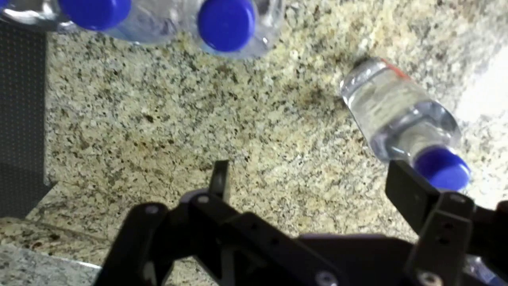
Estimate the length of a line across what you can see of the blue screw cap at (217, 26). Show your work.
Real size ≈ 2.9 cm
Edge pixels: (197, 26), (254, 26)
Apparent size = 254 - 197 = 57 px
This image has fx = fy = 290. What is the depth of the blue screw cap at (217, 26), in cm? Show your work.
Depth = focal length · real size / apparent size = 290 · 2.9 / 57 = 14.8 cm
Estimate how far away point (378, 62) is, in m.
0.316
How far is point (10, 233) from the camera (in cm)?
34.5
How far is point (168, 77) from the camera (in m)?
0.350
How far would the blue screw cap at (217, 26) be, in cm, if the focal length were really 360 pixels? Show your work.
Depth = focal length · real size / apparent size = 360 · 2.9 / 57 = 18.3 cm
